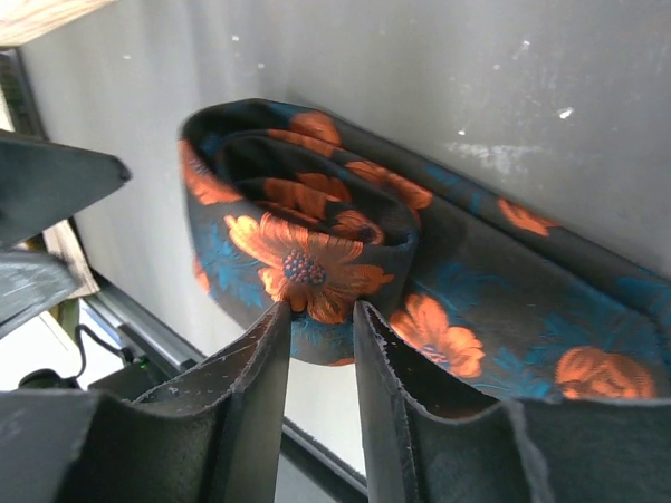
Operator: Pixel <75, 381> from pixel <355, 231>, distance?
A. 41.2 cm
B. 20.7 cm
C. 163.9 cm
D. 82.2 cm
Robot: A
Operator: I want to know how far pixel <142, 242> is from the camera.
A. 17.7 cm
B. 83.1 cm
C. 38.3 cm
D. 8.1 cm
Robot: C
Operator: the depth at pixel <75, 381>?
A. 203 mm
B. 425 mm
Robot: B
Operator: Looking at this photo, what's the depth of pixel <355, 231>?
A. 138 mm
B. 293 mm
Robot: A
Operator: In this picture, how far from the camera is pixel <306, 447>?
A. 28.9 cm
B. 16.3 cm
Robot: A
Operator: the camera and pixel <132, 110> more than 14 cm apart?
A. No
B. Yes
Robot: B
